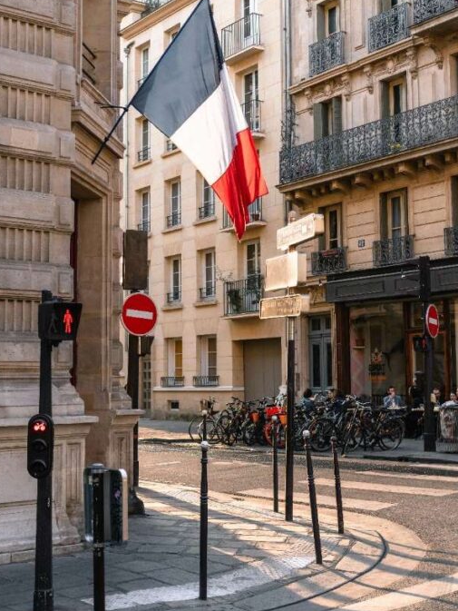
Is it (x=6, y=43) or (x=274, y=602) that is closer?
(x=274, y=602)

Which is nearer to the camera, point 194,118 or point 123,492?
point 123,492

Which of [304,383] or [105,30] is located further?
[304,383]

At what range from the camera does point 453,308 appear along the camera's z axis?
85.3 feet

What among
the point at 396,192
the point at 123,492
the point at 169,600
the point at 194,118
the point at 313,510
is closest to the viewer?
the point at 123,492

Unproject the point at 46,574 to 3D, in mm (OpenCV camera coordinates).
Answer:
(-1290, 1898, 7403)

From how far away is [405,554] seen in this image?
32.0ft

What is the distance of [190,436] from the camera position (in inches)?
1077

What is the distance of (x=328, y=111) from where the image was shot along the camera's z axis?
102 feet

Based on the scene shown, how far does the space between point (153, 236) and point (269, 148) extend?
8.02 m

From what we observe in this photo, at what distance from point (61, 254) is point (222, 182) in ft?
8.21

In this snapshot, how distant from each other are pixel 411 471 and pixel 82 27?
31.5 ft

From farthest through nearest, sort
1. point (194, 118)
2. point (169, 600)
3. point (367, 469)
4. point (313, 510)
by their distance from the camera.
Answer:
point (367, 469), point (194, 118), point (313, 510), point (169, 600)

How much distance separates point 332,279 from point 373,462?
414 inches

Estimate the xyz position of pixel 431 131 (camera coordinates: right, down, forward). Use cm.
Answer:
(523, -450, 2615)

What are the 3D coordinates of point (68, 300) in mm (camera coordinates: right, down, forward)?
(-1583, -56, 10157)

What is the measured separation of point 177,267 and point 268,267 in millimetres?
26949

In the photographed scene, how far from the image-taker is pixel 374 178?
28.2 meters

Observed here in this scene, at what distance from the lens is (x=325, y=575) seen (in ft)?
29.2

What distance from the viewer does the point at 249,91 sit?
114 feet

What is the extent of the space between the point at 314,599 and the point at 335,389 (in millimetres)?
20492

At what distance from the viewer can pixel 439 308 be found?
86.9 feet

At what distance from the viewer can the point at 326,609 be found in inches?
303
